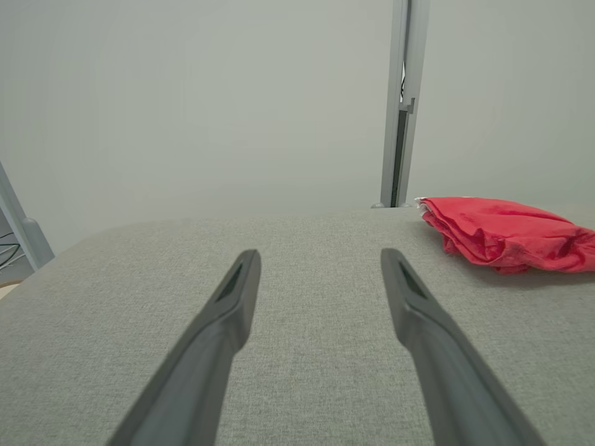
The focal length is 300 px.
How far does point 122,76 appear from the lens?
71.6 cm

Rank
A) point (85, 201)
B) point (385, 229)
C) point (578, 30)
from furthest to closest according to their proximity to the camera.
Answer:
point (85, 201), point (578, 30), point (385, 229)

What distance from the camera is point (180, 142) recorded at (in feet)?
2.556

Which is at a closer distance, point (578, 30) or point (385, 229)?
point (385, 229)

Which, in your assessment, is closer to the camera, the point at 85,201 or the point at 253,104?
the point at 253,104

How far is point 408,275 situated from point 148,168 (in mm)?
844

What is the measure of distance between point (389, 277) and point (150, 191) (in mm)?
858

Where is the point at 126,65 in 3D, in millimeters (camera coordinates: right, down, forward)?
(-372, -346, 706)

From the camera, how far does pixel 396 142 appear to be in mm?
762

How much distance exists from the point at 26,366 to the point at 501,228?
1.416 ft

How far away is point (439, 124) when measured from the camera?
2.353ft

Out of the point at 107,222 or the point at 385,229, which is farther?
the point at 107,222

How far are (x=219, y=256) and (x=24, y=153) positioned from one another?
2.479ft

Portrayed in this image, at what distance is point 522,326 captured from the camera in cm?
22.6

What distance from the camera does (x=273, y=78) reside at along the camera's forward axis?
0.706 metres

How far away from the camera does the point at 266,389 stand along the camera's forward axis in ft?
0.680

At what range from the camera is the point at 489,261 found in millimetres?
262

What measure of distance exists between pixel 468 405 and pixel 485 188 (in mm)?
875

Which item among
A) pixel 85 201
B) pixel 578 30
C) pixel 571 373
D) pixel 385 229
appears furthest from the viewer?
pixel 85 201

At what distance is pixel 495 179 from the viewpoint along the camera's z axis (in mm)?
761

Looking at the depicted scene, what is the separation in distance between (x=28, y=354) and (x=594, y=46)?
3.582ft

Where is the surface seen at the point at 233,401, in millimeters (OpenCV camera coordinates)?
(-43, 120, 203)

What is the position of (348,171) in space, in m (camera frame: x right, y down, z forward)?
(0.134, -0.134, 0.793)
